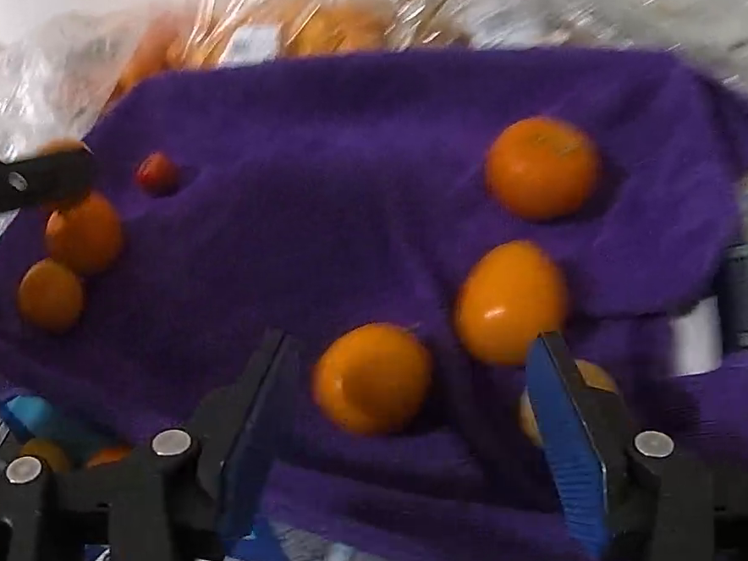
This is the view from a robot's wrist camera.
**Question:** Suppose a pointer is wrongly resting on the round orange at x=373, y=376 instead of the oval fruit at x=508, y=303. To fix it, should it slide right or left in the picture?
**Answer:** right

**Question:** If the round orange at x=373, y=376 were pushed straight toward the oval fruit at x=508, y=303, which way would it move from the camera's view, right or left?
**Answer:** right

